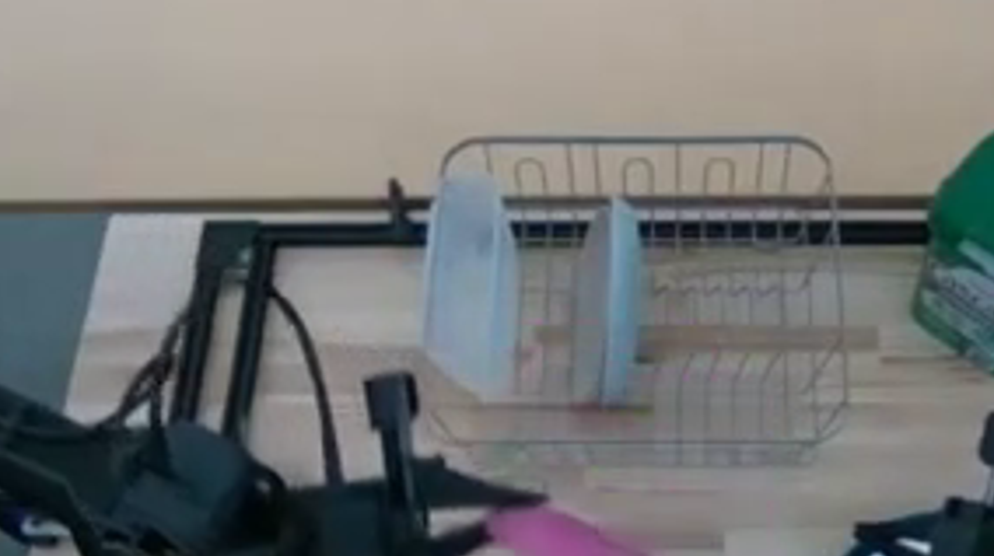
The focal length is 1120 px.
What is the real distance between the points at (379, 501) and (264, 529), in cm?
7.0
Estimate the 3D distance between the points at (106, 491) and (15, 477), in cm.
21.3
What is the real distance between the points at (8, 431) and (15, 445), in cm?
1.0
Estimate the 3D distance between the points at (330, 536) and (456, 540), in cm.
8.7
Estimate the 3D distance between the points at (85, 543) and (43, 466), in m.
0.240
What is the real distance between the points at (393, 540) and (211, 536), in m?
0.112
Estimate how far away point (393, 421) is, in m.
0.637
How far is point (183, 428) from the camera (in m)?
0.602
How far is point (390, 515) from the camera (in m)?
0.671
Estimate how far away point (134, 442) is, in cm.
60.1
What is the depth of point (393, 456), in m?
0.653
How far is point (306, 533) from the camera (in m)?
0.648
